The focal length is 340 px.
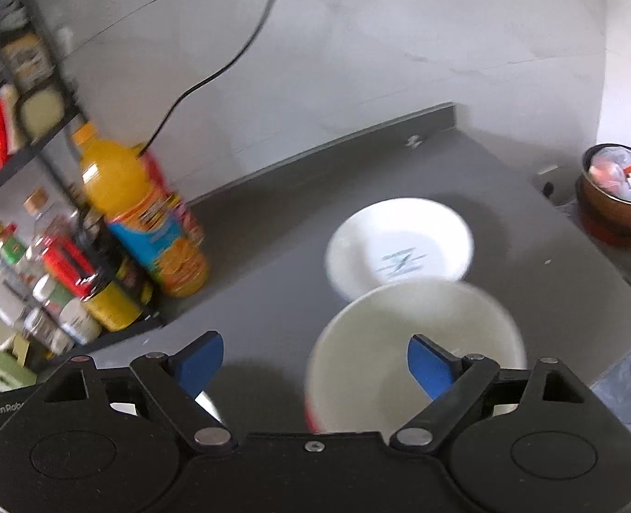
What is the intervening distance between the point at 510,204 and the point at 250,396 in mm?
427

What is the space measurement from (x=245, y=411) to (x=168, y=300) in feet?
0.802

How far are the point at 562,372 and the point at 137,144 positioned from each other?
59.0cm

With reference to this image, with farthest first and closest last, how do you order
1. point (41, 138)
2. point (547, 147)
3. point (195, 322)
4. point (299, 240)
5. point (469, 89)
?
point (547, 147), point (469, 89), point (299, 240), point (195, 322), point (41, 138)

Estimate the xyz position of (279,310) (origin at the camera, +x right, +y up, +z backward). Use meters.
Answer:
(-0.046, -0.069, -0.431)

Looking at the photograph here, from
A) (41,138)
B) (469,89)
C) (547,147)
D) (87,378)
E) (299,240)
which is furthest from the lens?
(547,147)

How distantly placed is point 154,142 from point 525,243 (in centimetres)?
57.6

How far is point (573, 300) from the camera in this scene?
0.308 metres

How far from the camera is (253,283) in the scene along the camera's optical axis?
475 millimetres

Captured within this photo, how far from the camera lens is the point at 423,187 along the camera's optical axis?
0.504 meters

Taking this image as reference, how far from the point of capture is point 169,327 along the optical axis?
1.531ft

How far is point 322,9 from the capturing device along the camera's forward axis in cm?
42.2

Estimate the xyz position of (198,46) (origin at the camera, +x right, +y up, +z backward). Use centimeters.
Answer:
(-17.4, 31.2, -41.7)

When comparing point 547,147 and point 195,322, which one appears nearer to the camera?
point 195,322

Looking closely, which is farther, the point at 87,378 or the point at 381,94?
the point at 381,94

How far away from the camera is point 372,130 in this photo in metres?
0.573

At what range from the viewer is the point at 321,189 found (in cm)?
57.3

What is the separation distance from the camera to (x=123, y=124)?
46.0cm

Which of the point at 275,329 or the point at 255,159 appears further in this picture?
the point at 255,159

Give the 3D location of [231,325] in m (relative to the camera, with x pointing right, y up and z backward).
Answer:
(-0.111, -0.092, -0.436)

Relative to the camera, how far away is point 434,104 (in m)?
0.574

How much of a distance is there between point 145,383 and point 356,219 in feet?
1.323

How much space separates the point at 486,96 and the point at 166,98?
60.2cm
